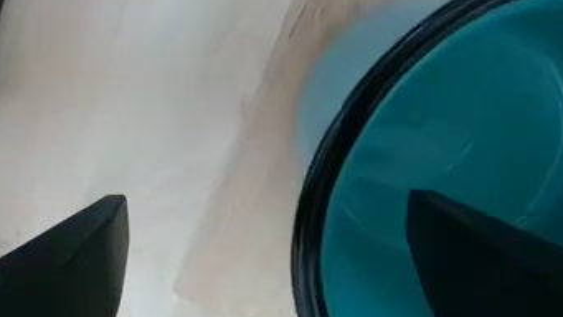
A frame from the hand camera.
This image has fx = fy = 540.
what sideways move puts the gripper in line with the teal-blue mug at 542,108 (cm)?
right: 9.7 cm
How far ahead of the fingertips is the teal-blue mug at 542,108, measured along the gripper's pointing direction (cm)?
6.9 cm
